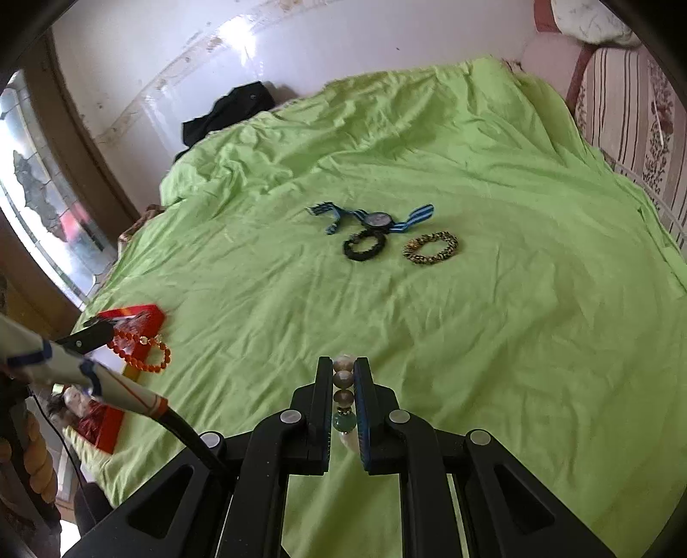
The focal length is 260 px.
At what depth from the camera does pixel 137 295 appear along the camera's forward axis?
44.3 cm

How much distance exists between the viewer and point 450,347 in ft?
0.69

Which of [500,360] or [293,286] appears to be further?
[293,286]

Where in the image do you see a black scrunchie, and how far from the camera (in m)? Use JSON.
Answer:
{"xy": [364, 246], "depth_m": 0.337}

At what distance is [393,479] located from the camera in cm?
14.8

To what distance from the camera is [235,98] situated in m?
0.60

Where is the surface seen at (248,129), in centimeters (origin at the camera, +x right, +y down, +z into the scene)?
(-22.7, -40.9, 53.7)

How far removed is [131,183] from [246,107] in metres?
0.89

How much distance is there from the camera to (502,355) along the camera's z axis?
0.603ft

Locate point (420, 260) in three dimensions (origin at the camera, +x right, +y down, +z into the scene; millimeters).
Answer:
(91, -37, 286)

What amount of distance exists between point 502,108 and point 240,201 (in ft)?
1.95

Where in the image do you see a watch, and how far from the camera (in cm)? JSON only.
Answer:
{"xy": [378, 220], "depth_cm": 35.6}

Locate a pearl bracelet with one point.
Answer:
(345,386)

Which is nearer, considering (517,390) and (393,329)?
(517,390)

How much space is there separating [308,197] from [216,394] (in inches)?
14.57

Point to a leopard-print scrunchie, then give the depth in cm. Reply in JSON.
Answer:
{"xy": [430, 248], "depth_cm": 29.9}

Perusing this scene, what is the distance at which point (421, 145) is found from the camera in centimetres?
42.9

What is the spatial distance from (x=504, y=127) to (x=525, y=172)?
0.316 feet

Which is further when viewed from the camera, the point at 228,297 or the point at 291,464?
the point at 228,297

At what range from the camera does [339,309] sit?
27.9cm

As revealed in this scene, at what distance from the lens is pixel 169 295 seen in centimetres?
40.8
